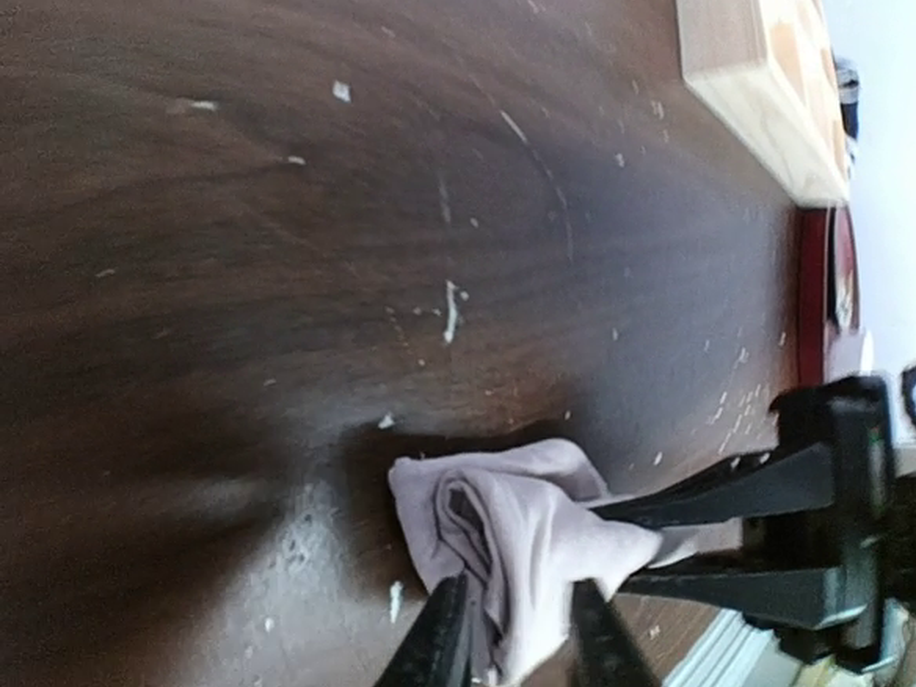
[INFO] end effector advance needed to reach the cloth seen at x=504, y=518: 2.1 cm.
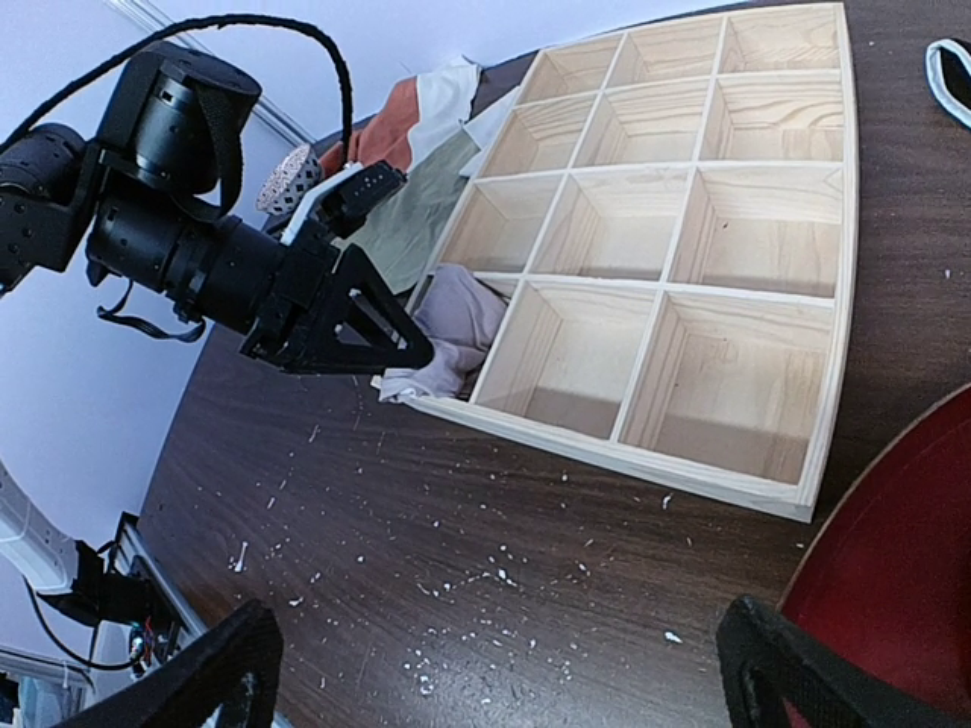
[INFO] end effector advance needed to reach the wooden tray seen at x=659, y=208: 25.9 cm.
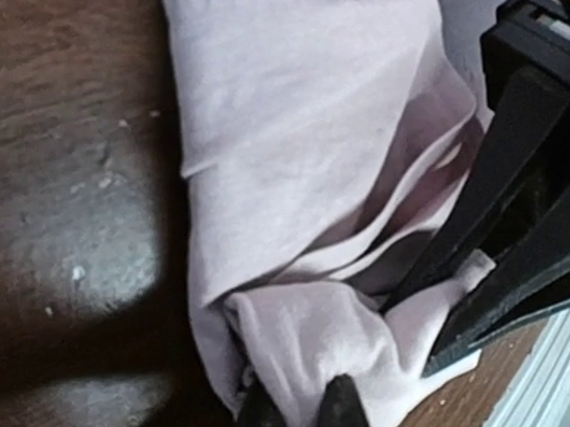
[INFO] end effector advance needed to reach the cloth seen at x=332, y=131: 3.7 cm.
